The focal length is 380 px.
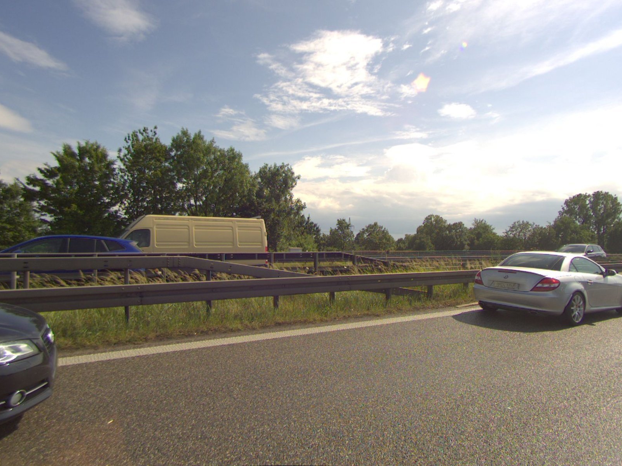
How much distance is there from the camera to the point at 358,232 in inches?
3164

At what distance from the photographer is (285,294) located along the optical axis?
27.7ft

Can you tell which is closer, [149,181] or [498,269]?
[498,269]

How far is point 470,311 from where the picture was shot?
25.9 feet

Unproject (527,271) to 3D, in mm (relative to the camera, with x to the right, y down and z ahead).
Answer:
(3896, 665, 7117)

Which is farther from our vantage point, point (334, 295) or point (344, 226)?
point (344, 226)

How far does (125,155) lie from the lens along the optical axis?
3114 centimetres

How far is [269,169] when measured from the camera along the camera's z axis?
35.2m

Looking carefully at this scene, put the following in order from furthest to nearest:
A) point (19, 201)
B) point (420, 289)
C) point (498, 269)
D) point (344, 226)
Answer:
point (344, 226) > point (19, 201) > point (420, 289) > point (498, 269)

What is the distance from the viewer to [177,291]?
5.96 m

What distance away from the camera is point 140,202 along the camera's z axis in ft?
88.4

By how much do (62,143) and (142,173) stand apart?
6.56 metres

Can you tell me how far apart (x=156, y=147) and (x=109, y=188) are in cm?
543

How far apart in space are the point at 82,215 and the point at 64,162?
3710 mm

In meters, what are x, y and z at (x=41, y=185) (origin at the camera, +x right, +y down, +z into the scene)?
(-18.17, -3.05, 24.93)

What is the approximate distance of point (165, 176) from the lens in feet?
101

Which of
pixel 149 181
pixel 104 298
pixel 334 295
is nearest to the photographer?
pixel 104 298

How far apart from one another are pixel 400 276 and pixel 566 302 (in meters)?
3.03

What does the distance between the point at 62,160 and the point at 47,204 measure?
373cm

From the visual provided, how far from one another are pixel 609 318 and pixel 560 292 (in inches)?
63.0

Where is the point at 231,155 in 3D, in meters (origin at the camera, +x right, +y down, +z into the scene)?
(-6.24, -5.83, 29.82)

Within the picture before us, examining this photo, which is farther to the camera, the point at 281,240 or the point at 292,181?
the point at 292,181

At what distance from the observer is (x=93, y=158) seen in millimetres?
26267
